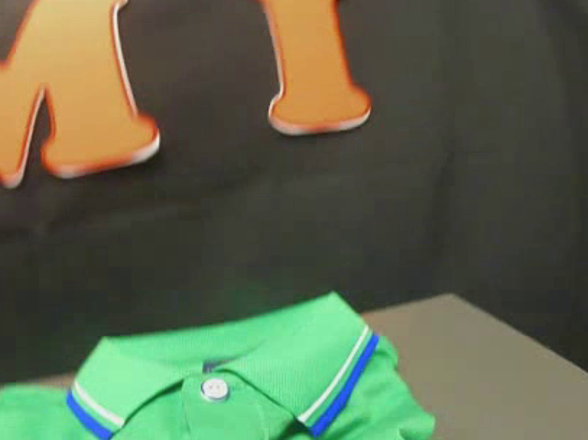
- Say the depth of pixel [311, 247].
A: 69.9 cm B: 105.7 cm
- A
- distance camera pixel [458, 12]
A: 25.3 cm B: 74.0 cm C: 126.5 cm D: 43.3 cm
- B
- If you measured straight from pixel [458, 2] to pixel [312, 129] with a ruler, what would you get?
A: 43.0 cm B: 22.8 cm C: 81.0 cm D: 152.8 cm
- A
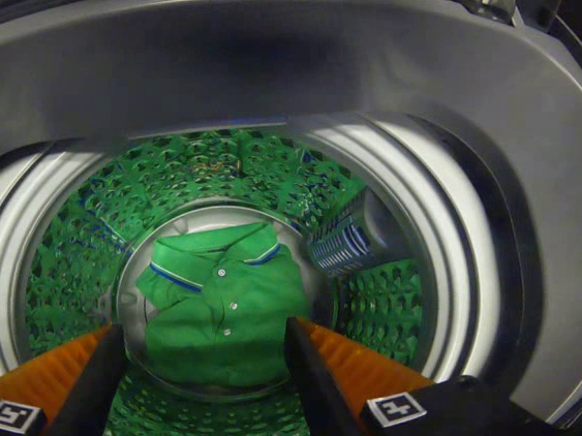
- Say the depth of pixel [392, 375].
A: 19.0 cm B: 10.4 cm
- B
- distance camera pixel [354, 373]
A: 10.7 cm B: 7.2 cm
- A
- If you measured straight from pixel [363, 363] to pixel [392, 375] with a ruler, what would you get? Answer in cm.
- 1.5 cm
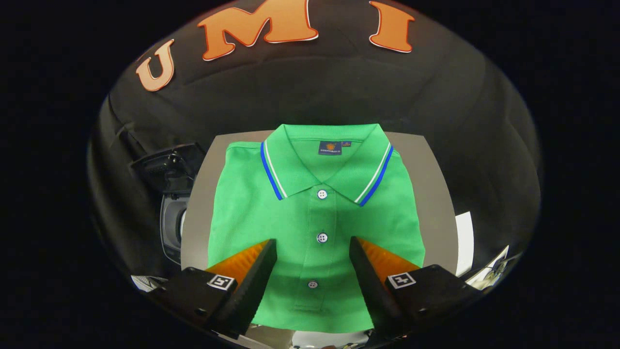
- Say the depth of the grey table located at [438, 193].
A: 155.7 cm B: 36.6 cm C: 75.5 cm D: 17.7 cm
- D
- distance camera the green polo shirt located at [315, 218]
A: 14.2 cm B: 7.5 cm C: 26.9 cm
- A
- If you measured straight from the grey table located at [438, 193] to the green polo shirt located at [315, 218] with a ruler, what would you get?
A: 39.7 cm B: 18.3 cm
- B
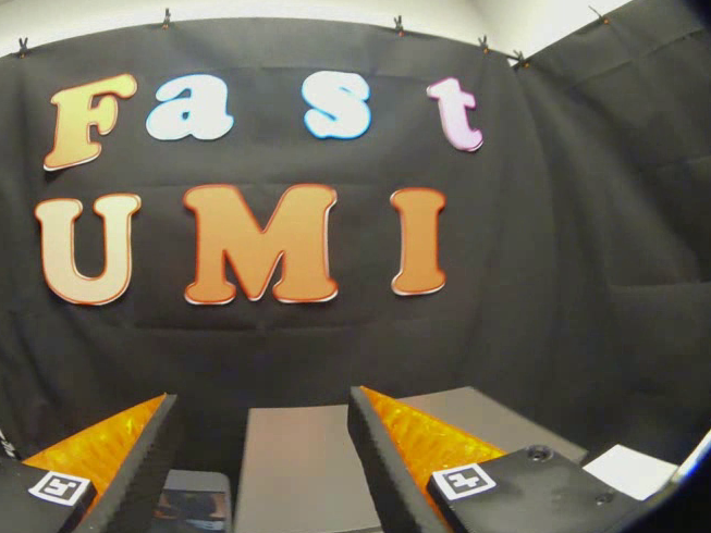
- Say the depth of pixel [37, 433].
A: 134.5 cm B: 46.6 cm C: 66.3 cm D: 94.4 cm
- C
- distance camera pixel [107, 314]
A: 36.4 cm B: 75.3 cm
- B
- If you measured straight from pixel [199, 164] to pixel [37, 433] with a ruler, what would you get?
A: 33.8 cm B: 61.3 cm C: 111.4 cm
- C
